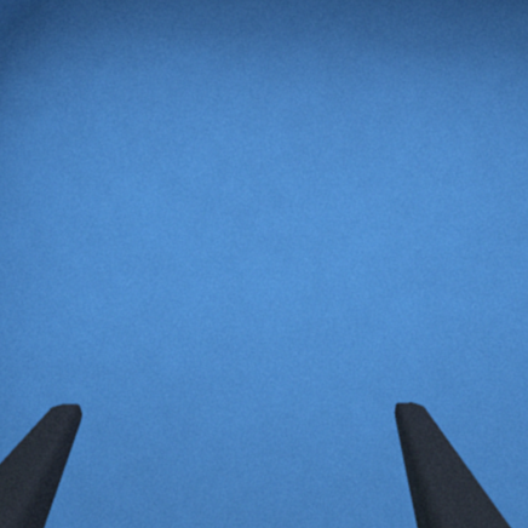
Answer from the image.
Prompt: Please report the distance between the fingertips and the tray seen at (279, 242). (in cm)
Response: 5.2

